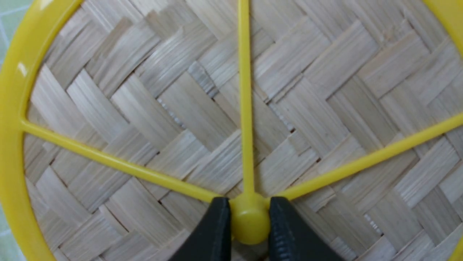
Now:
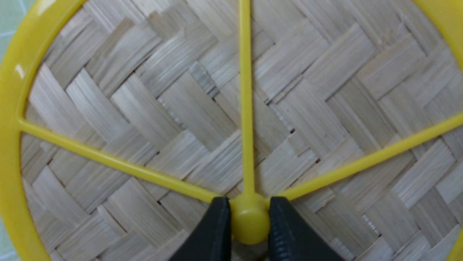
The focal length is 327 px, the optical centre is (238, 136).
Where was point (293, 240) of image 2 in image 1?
on the gripper
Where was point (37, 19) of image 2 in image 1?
moved
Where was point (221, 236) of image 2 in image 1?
on the gripper
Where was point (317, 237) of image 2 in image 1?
on the gripper
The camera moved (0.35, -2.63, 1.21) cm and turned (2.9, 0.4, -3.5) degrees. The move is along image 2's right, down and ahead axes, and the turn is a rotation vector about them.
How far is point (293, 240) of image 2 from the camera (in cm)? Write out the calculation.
Same point in image 1: it moves with the camera, so can't triangulate
Depth by eye ~ 8.5 cm
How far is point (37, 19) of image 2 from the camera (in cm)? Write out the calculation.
Same point in image 1: it moved, so can't triangulate
Depth by eye ~ 12.0 cm
